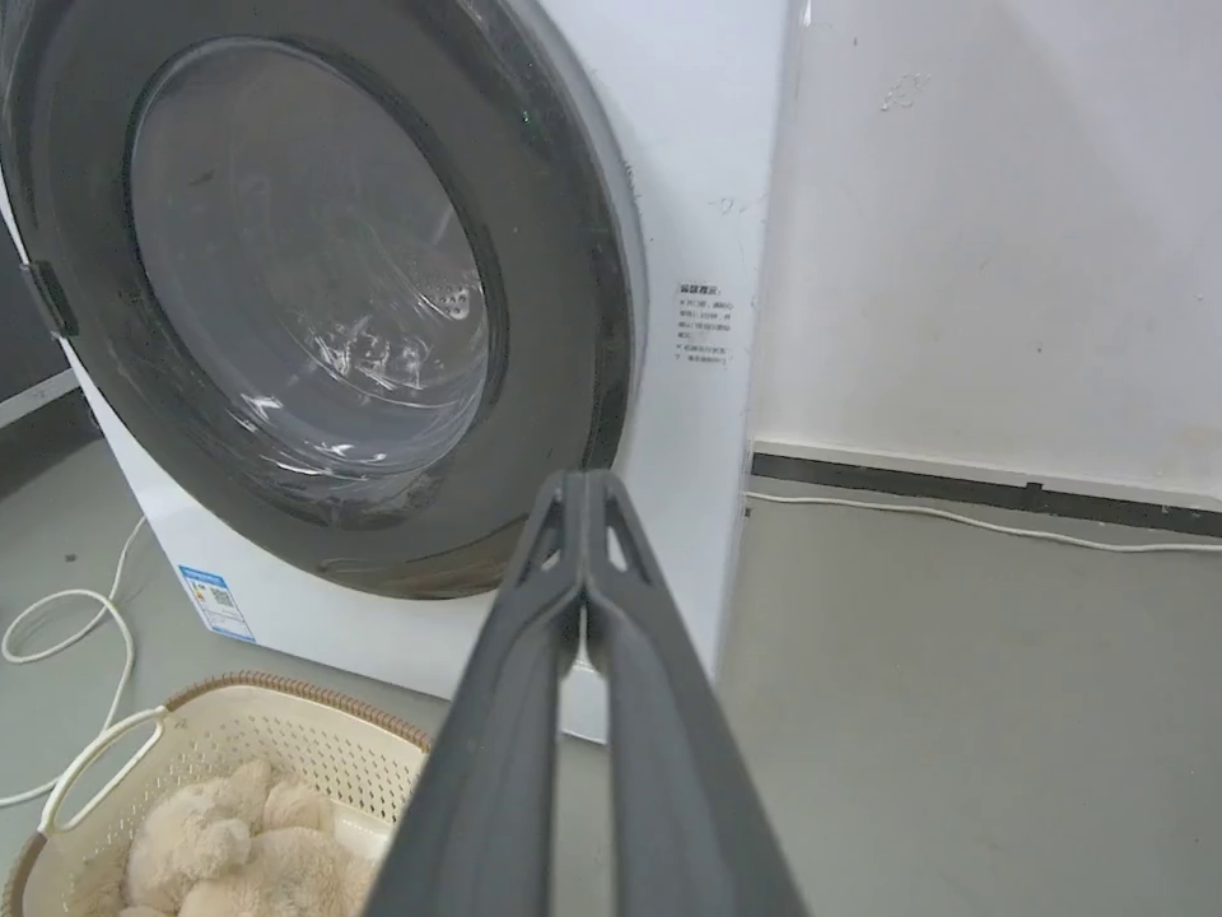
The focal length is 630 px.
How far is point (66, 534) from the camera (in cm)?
100.5
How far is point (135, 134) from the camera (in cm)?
41.5
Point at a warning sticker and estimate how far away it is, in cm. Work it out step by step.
Position in the image: (700, 303)
Edges: (703, 363), (705, 284)
Size in pixels = √((705 - 703)² + (363 - 284)²) = 79 px
Actual size ≈ 4.4 cm
Distance from the camera = focal length × actual size / size in pixels = 630 × 4.4 / 79 = 35.1 cm
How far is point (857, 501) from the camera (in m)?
0.956
